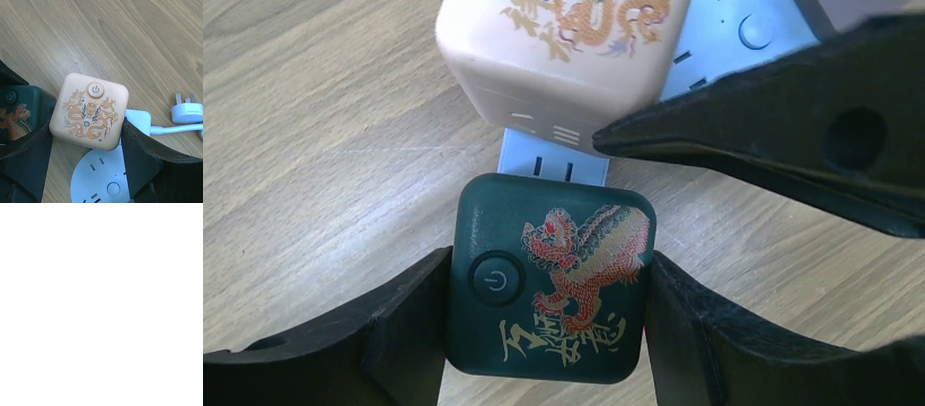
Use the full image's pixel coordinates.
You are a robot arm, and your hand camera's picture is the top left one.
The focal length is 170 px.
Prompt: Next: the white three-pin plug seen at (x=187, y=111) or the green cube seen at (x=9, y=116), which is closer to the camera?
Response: green cube

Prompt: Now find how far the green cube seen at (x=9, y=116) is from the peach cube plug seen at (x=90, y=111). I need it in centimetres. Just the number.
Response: 7.6

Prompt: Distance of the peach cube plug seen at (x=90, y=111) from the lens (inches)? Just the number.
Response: 5.2

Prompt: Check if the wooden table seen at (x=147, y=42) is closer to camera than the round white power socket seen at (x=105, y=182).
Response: no

